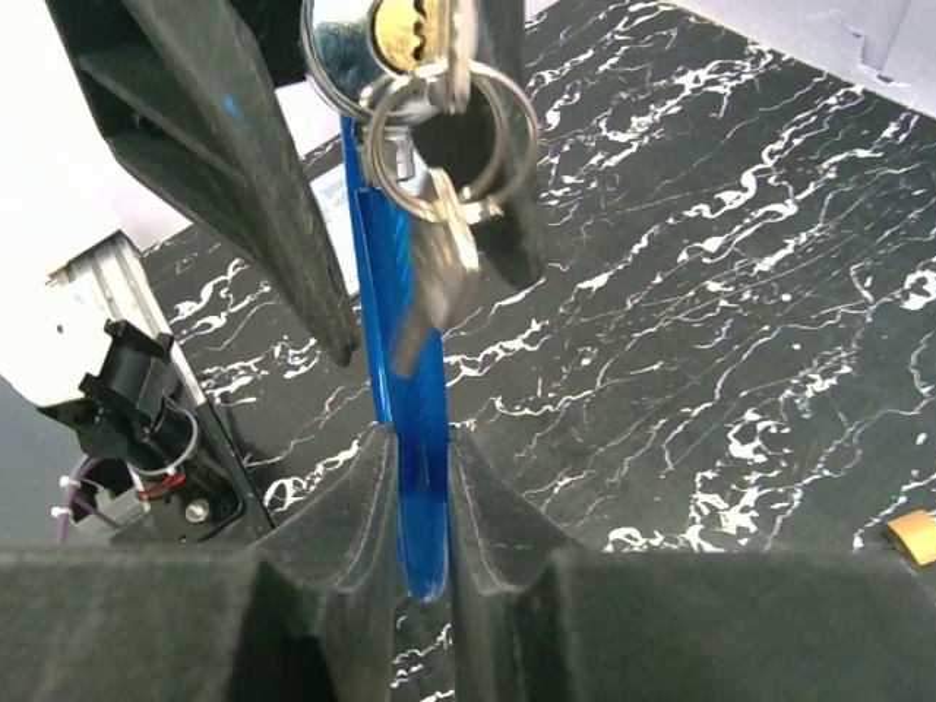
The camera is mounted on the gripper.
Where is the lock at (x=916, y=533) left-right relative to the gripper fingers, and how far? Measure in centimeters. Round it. Right 31 centimetres
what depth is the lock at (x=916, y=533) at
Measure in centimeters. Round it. 40 centimetres
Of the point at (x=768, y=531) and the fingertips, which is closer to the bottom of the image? The point at (x=768, y=531)
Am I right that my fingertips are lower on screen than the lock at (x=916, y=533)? No
